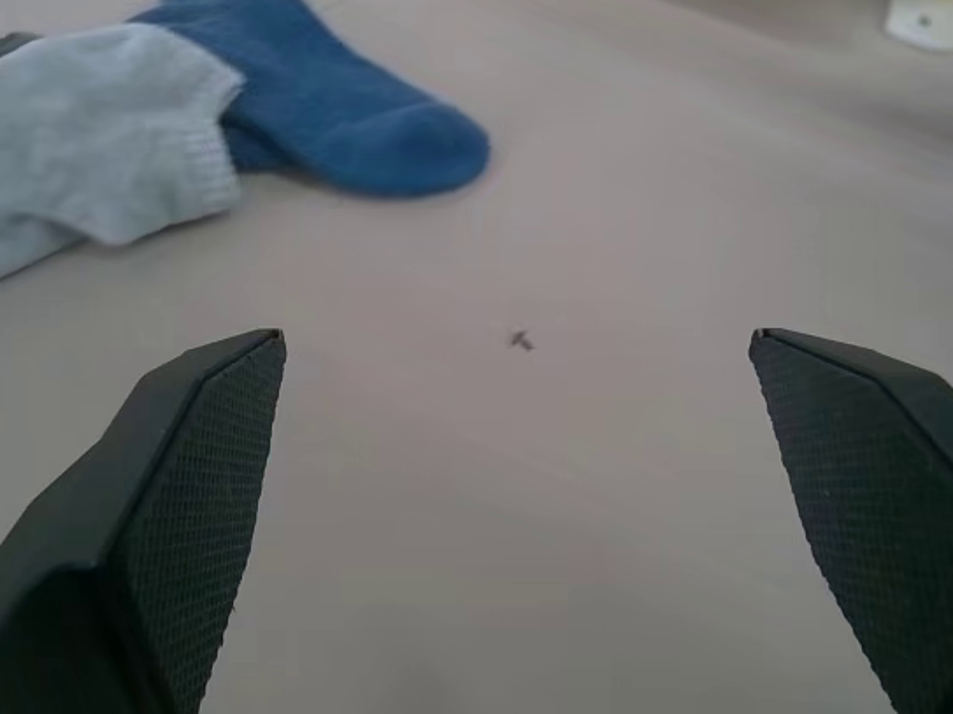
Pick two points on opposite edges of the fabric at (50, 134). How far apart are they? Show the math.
True size ~ 7.1 cm
Edge pixels: (26, 43), (78, 238)
Size in pixels = sqrt((78 - 26)**2 + (238 - 43)**2) = 202 px
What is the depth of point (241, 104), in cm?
26.5
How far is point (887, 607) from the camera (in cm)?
6.9
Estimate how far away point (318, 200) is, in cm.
26.4
